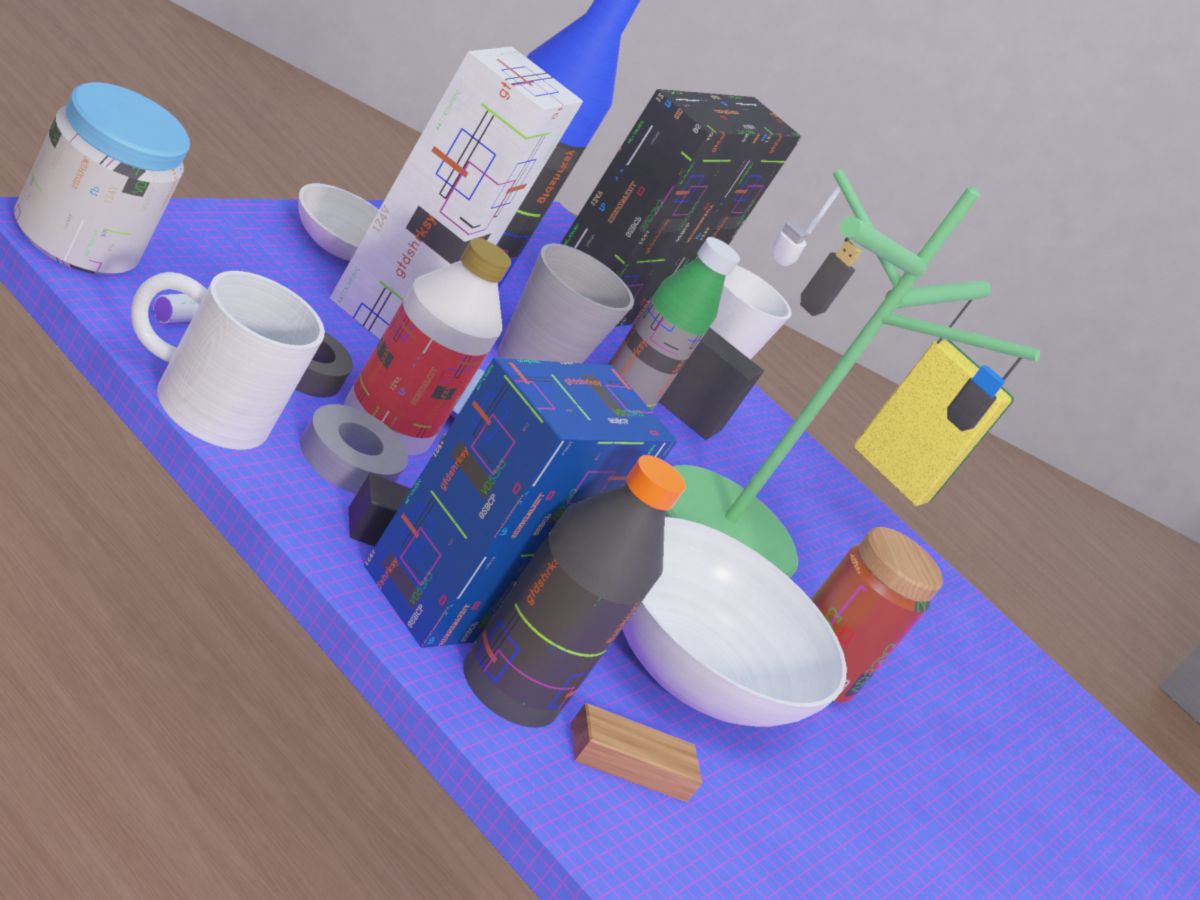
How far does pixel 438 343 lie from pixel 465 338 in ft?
0.058

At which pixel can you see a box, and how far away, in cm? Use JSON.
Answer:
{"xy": [506, 489], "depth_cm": 95.9}

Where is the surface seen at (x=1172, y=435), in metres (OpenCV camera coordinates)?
(1.533, -0.039, 4.665)

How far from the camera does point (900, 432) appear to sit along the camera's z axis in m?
1.385

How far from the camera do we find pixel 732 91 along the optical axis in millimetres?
4119

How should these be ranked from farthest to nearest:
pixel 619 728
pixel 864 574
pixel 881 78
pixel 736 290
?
pixel 881 78, pixel 736 290, pixel 864 574, pixel 619 728

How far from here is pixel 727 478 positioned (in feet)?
4.480

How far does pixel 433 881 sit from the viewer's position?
2.189m

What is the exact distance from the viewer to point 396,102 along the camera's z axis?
13.467 ft

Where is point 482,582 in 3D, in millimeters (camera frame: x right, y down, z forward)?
(-67, 75, 992)

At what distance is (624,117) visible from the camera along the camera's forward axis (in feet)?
13.594

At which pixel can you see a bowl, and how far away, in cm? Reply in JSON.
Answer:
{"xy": [734, 633], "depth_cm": 118.6}

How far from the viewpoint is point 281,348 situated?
102.4 centimetres

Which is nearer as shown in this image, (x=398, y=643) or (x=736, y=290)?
(x=398, y=643)

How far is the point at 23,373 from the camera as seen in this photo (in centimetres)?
256.2

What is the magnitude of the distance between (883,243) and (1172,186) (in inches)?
135.33

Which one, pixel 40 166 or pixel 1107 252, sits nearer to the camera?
pixel 40 166

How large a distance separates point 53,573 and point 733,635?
134.0 cm

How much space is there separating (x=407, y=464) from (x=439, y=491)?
0.541 ft
